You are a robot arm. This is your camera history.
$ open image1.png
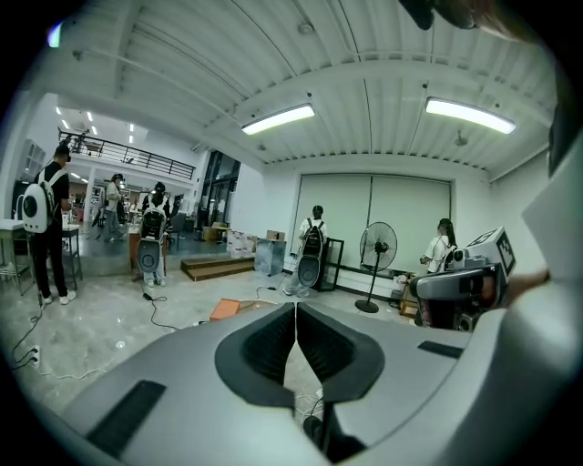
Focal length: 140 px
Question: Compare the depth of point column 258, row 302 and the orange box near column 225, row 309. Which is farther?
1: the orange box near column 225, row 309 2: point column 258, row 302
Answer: 2: point column 258, row 302

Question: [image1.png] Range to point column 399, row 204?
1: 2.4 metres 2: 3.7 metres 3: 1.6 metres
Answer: 1: 2.4 metres

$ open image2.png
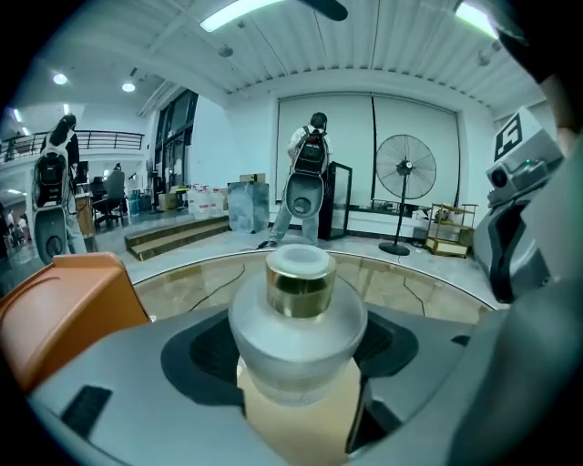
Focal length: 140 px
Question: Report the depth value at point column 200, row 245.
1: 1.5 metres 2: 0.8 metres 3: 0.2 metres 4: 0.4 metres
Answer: 1: 1.5 metres

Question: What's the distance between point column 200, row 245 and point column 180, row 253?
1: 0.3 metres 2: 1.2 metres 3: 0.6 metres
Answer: 1: 0.3 metres

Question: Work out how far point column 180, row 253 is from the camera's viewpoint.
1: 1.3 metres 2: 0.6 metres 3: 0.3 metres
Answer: 1: 1.3 metres

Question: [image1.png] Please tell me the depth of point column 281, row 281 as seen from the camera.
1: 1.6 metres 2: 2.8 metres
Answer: 2: 2.8 metres

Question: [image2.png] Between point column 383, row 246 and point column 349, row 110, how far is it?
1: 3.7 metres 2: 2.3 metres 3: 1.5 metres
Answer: 2: 2.3 metres

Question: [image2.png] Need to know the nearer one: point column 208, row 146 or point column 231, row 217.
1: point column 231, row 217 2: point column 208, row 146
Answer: 1: point column 231, row 217

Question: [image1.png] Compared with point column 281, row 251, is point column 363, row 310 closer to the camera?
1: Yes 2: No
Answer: 1: Yes

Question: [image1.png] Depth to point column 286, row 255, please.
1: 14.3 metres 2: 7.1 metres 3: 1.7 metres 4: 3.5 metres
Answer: 4: 3.5 metres

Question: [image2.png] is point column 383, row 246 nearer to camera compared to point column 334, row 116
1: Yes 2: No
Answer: 1: Yes

